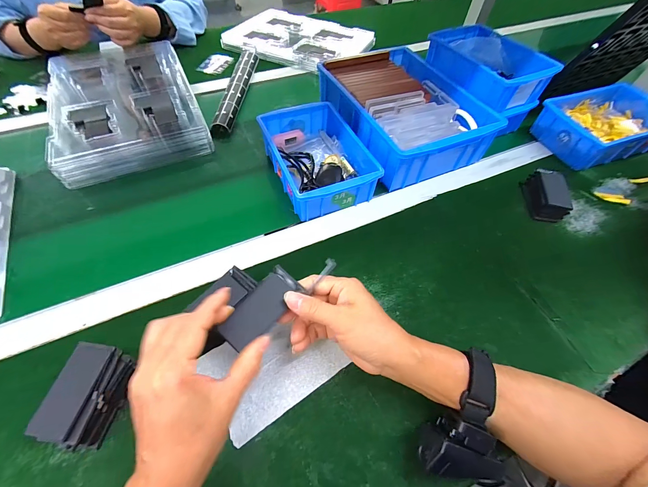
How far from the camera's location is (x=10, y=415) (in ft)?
0.924

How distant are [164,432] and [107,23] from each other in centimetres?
76.8

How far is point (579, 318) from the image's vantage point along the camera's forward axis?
1.176 ft

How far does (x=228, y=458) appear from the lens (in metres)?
0.265

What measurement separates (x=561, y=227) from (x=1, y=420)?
72.9 centimetres

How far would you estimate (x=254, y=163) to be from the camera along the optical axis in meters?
0.512

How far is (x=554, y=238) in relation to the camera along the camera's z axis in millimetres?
419

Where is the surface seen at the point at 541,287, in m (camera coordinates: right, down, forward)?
(0.289, 0.059, 0.381)

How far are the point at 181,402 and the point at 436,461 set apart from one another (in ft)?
0.658

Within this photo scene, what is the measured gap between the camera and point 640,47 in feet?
1.755

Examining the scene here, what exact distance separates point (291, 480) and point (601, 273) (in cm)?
45.8

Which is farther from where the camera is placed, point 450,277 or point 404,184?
point 404,184

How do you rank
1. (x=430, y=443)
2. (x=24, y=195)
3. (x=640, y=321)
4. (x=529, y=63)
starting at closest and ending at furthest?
(x=430, y=443), (x=640, y=321), (x=24, y=195), (x=529, y=63)

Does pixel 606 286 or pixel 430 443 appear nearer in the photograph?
pixel 430 443

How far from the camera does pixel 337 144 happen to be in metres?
0.496

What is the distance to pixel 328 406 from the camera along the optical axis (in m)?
0.293

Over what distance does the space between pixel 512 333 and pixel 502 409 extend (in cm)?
13.3

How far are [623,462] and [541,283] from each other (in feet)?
0.677

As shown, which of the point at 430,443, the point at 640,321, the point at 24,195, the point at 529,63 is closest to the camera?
the point at 430,443

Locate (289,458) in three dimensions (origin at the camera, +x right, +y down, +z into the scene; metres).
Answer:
(-0.032, 0.200, 0.267)

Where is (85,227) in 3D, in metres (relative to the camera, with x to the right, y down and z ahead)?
(-0.382, -0.026, 0.460)

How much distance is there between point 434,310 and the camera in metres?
0.356
